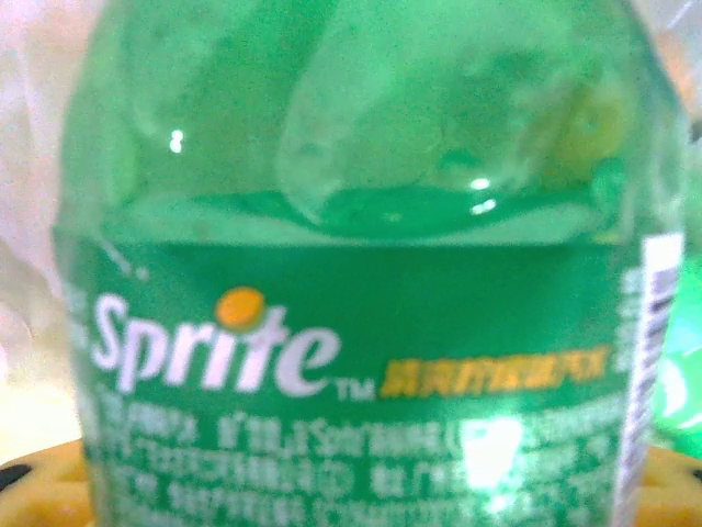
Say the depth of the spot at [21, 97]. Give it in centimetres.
9.8 cm
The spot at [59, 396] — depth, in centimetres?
11.4 cm
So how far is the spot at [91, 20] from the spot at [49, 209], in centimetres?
4.5 cm
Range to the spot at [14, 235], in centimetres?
10.4 cm
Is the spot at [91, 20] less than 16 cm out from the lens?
yep
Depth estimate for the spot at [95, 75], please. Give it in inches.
4.3 in
